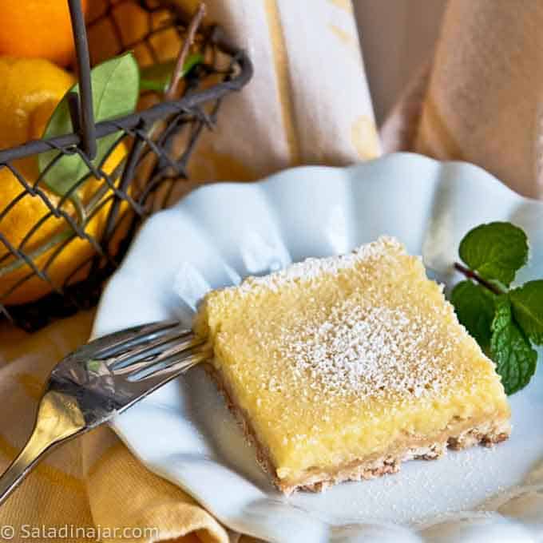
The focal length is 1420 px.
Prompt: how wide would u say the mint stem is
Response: 0.2 cm

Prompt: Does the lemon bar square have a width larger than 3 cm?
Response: Yes

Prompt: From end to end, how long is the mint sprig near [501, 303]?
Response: 4.2 cm

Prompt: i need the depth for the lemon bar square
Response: 32.2 cm

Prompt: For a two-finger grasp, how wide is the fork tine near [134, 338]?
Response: 0.4 cm

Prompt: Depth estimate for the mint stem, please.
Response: 36.3 cm

